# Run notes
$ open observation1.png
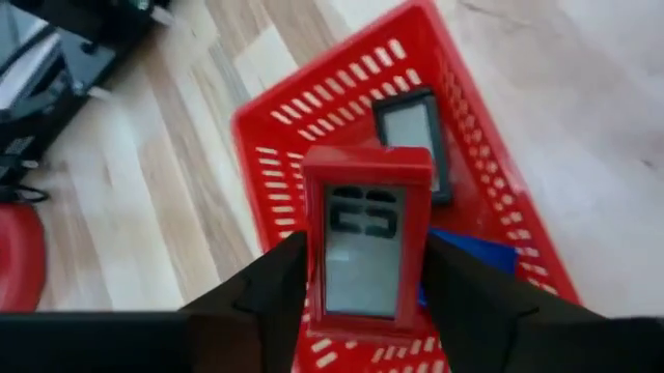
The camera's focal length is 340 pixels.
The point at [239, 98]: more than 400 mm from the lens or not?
No

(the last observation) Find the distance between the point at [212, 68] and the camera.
282 mm

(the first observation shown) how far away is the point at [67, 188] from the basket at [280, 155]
329 mm

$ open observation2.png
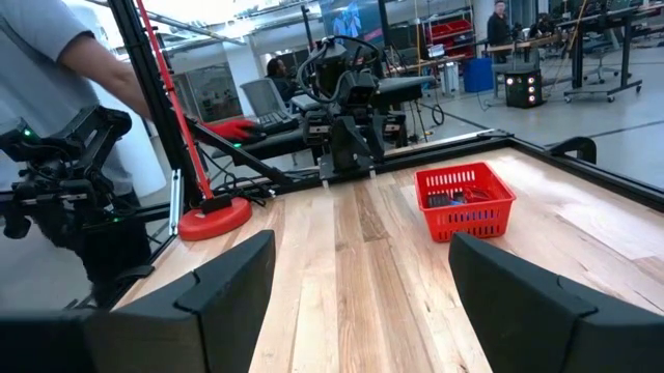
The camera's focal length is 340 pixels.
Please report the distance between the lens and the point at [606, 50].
4789 mm

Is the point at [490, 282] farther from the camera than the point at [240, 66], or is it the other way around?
The point at [240, 66]

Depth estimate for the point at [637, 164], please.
2508 mm

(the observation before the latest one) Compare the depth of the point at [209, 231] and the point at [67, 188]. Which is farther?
The point at [67, 188]

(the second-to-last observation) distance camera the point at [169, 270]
281 mm

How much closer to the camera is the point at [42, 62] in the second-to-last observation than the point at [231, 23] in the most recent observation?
4088 mm

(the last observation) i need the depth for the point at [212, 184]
838 mm

